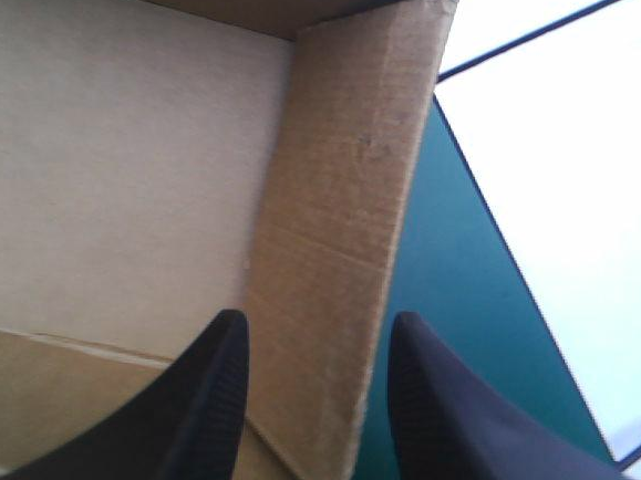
Where along the depth axis is pixel <78, 81>, counting from the camera?
Options: 27 cm | 12 cm
27 cm
As seen in the photo, which lies farther from the camera: pixel <220, 376> or pixel <81, 478>?
Options: pixel <81, 478> | pixel <220, 376>
pixel <220, 376>
Please compare pixel <426, 393> and pixel <101, 141> and say which is nearer to the camera.
Options: pixel <426, 393> | pixel <101, 141>
pixel <426, 393>
